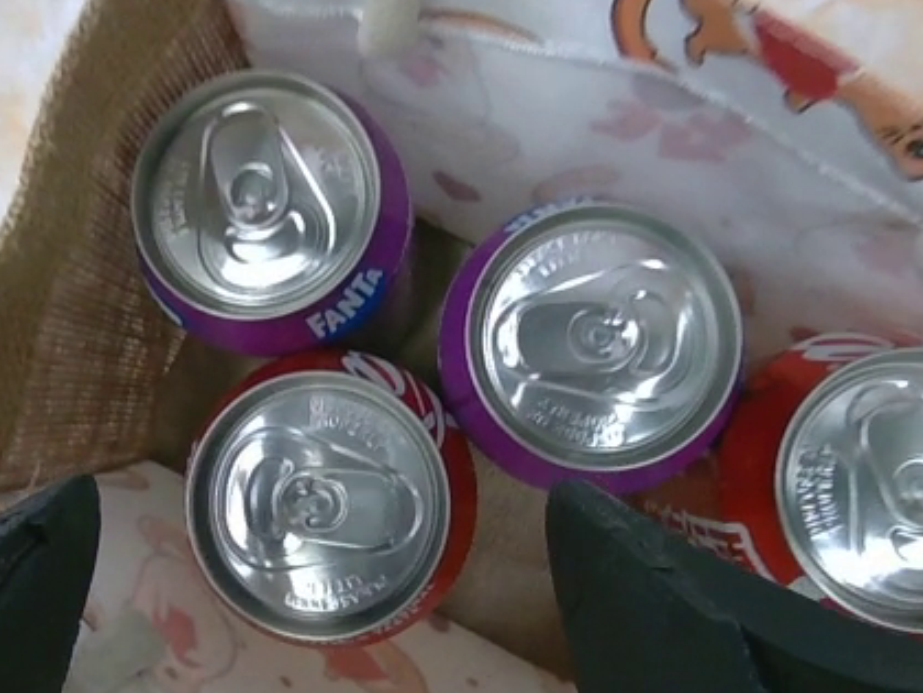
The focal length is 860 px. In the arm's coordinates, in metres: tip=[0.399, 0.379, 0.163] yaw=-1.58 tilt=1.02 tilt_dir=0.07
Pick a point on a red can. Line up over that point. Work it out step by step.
Red can: at (332, 478)
Spot straight below the gripper: (335, 487)
Offset right in the image: about -0.001 m
Offset up in the image: about 0.002 m
Image right, in the arm's axes = (cos(yaw), sin(yaw)) = (cos(-1.58), sin(-1.58)) = (-0.009, -1.000)
Image up, in the arm's axes = (-sin(yaw), cos(yaw)) = (1.000, -0.009)
Move = offset right * image right + offset up * image up = -0.001 * (-0.009, -1.000) + 0.002 * (1.000, -0.009) = (0.002, 0.001) m
Goal = tip + move = (0.399, 0.379) + (0.002, 0.001) = (0.401, 0.380) m
Length of the move = sqrt(0.002^2 + 0.001^2) = 0.002 m
Lined up before the move (within 0.02 m)? 0.002 < 0.02, so yes
